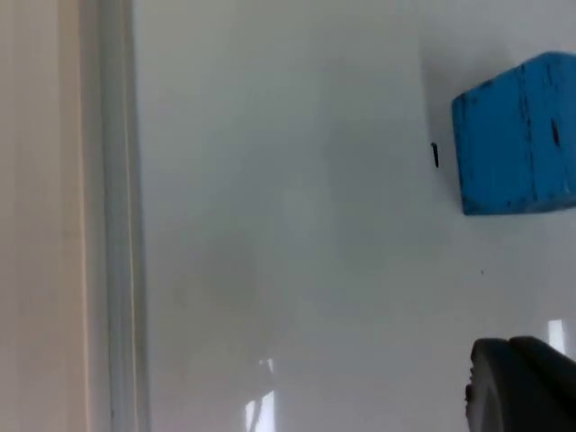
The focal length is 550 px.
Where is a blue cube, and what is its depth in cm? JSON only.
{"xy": [515, 121], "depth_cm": 21.5}
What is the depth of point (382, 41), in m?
0.234
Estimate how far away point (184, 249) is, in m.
0.184
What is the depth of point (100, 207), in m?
0.174
